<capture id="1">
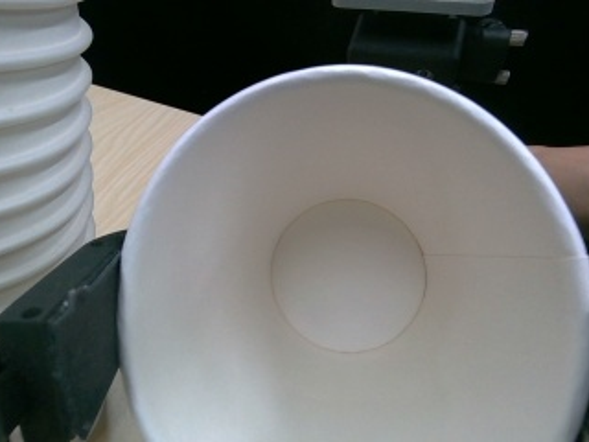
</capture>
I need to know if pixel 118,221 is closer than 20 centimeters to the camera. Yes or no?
no
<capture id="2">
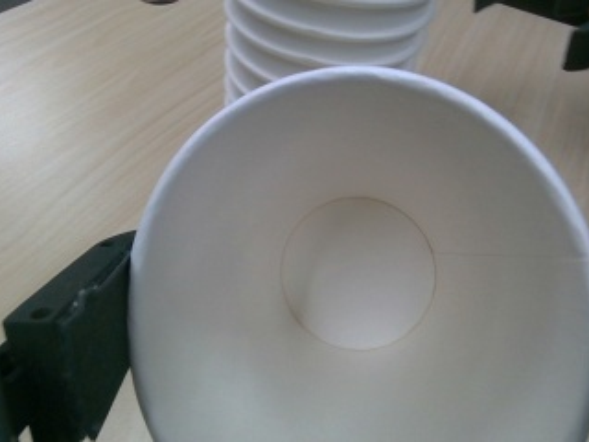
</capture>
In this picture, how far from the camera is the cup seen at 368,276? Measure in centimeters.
Its depth is about 10.4 centimeters.
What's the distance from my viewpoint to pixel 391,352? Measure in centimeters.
Depth: 10.2 centimeters.
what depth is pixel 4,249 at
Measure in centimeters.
Estimated at 22.9 centimeters.
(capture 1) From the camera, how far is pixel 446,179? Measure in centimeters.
Estimated at 7.9 centimeters.
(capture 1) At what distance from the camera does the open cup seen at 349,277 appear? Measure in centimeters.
Looks like 10.4 centimeters.
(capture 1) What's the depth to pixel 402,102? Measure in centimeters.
7.0 centimeters.
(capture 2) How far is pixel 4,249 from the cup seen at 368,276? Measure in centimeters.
Around 22.6 centimeters, point to point.
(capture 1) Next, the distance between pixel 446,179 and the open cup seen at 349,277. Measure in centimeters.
I'd say 3.7 centimeters.
